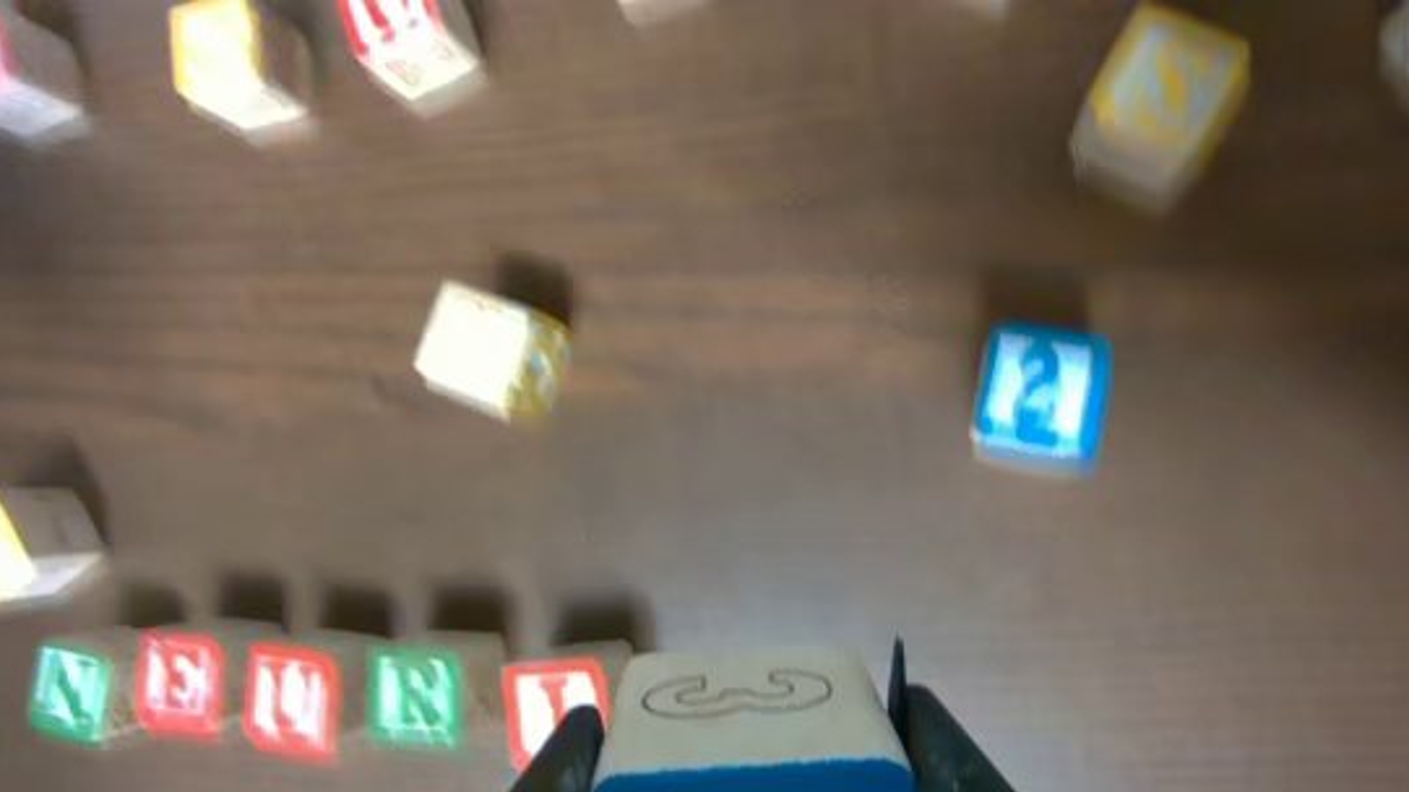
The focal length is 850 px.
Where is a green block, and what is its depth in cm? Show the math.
Location: (412, 704)
Edges: (415, 647), (415, 746)
Span in the image = 746 - 647 = 99 px
Real span ≈ 2.9 cm
Distance from the camera = focal length * real span / span in the image = 850 * 2.9 / 99 = 24.9 cm
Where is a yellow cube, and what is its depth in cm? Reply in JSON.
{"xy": [238, 50], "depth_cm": 26.9}
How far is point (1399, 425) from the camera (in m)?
0.224
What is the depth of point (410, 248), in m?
0.288
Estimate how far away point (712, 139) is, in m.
0.267
